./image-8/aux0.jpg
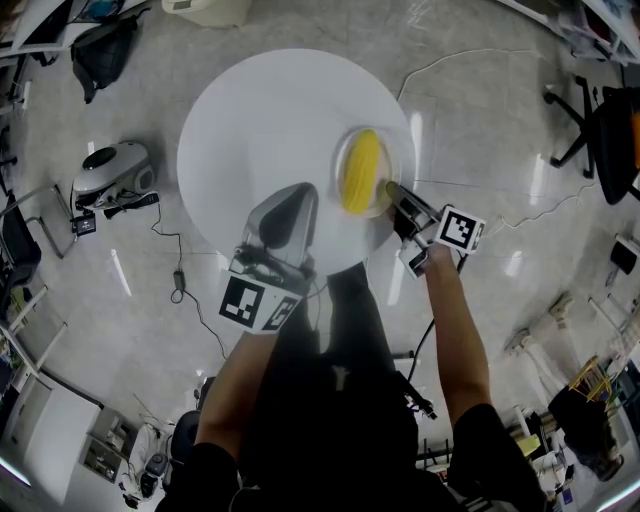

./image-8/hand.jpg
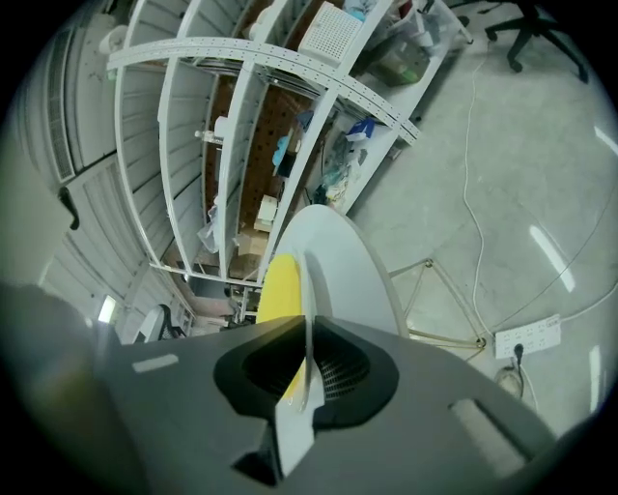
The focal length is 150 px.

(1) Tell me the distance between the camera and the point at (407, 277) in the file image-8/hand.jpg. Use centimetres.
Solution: 64.2 centimetres.
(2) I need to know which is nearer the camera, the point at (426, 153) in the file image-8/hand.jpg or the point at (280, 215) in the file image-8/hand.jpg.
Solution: The closer one is the point at (426, 153) in the file image-8/hand.jpg.
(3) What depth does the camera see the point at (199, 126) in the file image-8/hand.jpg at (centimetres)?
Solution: 81.0 centimetres, roughly.
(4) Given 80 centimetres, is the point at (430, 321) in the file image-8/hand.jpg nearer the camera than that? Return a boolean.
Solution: true
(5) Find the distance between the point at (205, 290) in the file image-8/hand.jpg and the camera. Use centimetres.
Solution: The point at (205, 290) in the file image-8/hand.jpg sits about 220.5 centimetres away.
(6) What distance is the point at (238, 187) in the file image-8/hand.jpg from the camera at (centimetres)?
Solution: Approximately 126.8 centimetres.
